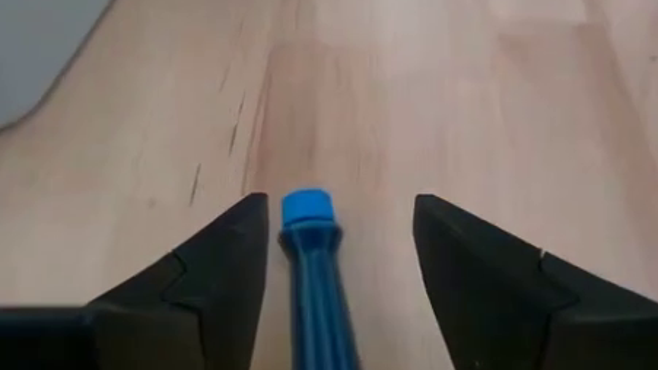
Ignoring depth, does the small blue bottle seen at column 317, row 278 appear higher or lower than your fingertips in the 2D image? Lower
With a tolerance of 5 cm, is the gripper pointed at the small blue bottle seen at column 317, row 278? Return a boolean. True
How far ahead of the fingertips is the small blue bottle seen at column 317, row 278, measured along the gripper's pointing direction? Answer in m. 0.01 m
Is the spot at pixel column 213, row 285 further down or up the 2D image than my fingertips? Down
